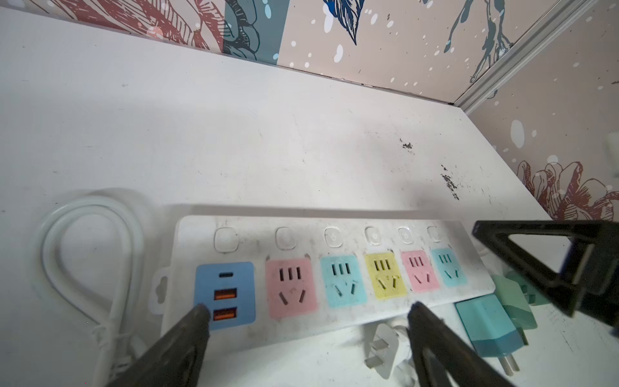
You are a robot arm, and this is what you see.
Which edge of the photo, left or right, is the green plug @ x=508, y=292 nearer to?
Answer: Right.
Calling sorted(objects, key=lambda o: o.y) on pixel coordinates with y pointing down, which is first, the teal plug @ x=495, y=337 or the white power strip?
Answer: The white power strip.
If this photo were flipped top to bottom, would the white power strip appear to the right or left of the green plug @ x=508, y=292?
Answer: Left.
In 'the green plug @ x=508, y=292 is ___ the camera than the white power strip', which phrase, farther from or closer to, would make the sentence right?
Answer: Farther from.
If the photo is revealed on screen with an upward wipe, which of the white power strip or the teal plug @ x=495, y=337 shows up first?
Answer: The teal plug.
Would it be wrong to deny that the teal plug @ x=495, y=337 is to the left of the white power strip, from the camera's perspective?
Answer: No.
